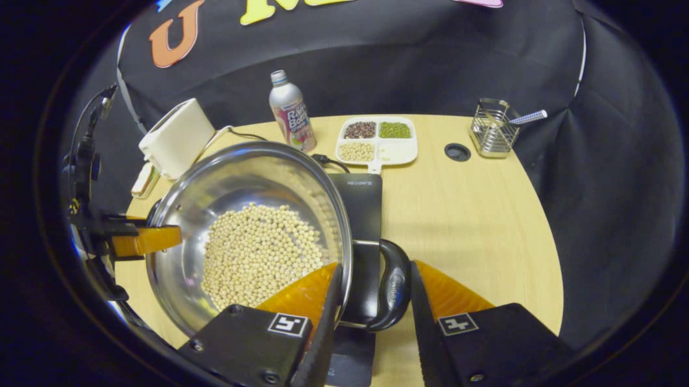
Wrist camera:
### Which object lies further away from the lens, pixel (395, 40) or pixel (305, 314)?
Pixel (395, 40).

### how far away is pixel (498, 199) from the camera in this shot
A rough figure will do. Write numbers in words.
Twenty-eight centimetres.

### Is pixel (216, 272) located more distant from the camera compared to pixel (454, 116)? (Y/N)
N.

